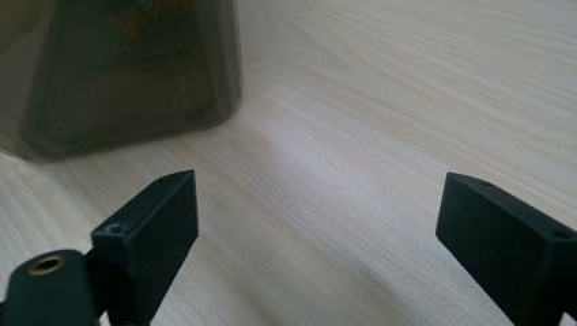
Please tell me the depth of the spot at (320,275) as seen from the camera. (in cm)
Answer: 12.3
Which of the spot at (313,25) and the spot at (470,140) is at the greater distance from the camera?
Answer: spot at (313,25)
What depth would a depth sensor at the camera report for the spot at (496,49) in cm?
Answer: 20.1
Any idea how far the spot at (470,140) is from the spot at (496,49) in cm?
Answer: 9.0
